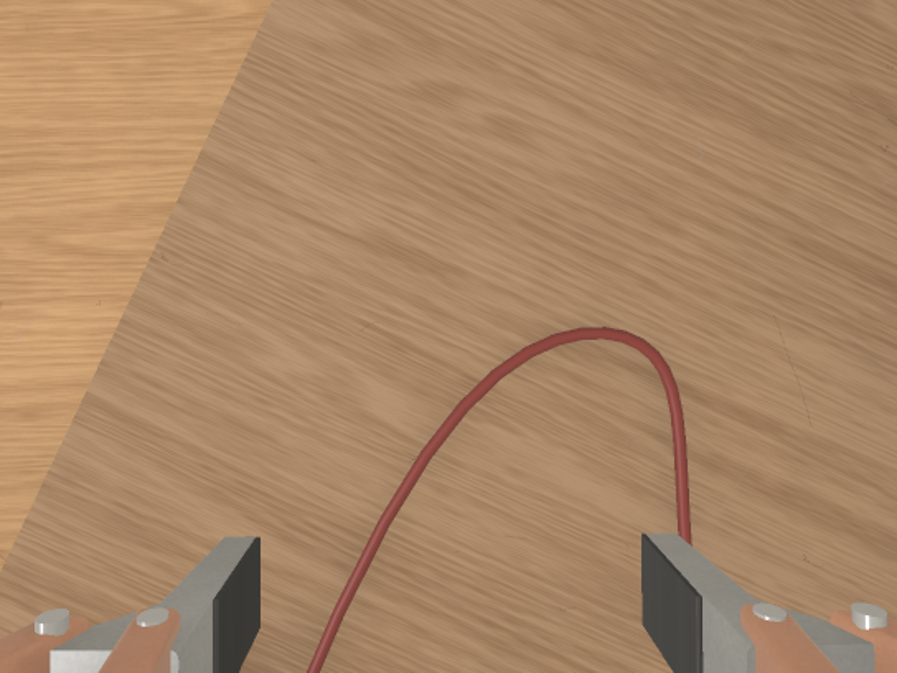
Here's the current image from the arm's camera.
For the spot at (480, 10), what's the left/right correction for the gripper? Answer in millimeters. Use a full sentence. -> To line the gripper up with the spot at (480, 10), it needs to move 15 millimeters to the right.
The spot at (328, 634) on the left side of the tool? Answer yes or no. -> yes
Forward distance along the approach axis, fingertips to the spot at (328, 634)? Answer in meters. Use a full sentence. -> Along where the gripper points, the separation between its tips and the spot at (328, 634) is 0.099 meters.
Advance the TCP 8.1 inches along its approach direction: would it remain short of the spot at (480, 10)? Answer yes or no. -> no
